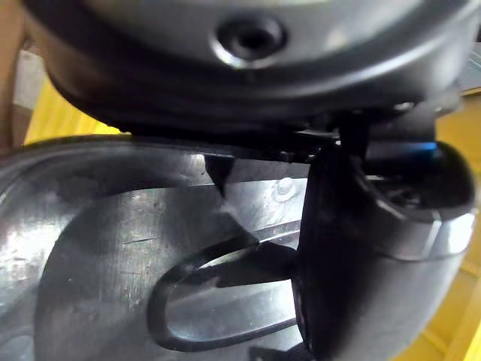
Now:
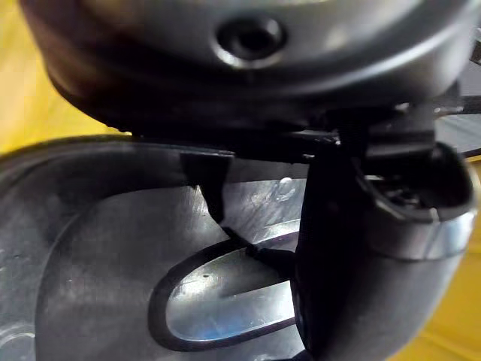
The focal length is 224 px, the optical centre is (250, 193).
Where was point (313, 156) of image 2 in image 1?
on the gripper
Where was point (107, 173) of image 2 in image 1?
on the gripper
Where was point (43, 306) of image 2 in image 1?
on the gripper
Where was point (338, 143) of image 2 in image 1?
on the gripper
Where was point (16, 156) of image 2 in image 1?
on the gripper
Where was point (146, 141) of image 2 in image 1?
on the gripper
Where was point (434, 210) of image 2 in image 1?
on the gripper
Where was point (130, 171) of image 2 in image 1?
on the gripper
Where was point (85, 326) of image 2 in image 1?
moved
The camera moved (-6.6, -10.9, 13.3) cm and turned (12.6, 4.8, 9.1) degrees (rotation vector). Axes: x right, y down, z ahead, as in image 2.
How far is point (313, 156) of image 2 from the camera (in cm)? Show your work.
Same point in image 1: it moves with the camera, so can't triangulate
Depth by eye ≈ 7.0 cm
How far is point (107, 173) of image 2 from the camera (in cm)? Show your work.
Same point in image 1: it moves with the camera, so can't triangulate
Depth by eye ≈ 6.0 cm
